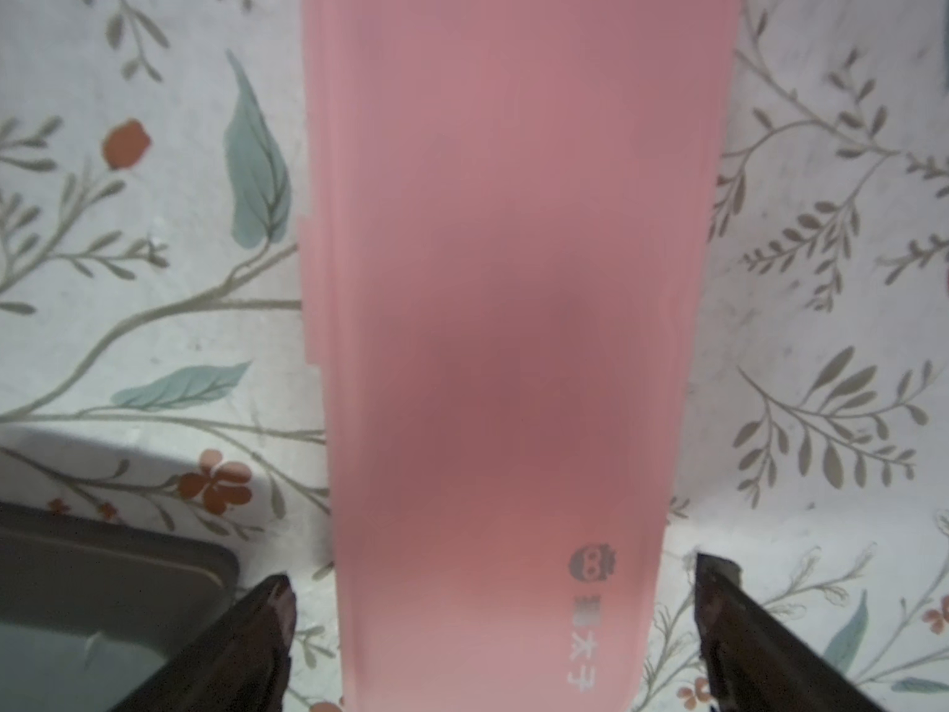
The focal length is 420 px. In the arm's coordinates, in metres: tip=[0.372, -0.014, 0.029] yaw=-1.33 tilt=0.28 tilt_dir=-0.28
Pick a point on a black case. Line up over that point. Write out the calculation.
Black case: pixel (46, 580)
Where the gripper would land: (497, 595)
Gap right in the image ≈ -0.091 m
Gap up in the image ≈ 0.011 m
Image right, in the arm's axes = (cos(yaw), sin(yaw)) = (cos(-1.33), sin(-1.33)) = (0.238, -0.971)
Image up, in the arm's axes = (-sin(yaw), cos(yaw)) = (0.971, 0.238)
Move = gap right × image right + gap up × image up = -0.091 × (0.238, -0.971) + 0.011 × (0.971, 0.238) = (-0.011, 0.091) m
New position = tip + move = (0.372, -0.014) + (-0.011, 0.091) = (0.361, 0.077) m
Distance to move = √((-0.011)² + 0.091²) = 0.092 m
Already lined up (within 0.02 m)? 0.092 ≥ 0.02, so no
